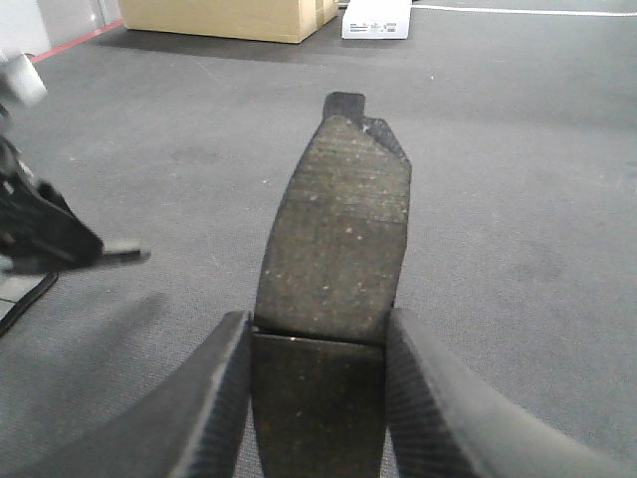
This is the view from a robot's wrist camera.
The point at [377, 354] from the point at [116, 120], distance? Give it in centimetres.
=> roughly 76.2cm
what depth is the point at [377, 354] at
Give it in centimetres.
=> roughly 12.1cm
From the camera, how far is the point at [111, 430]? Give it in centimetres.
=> roughly 6.9cm
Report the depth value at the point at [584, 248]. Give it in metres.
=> roughly 0.489m
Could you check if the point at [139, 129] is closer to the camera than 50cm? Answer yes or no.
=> no
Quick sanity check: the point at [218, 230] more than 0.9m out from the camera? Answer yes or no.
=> no
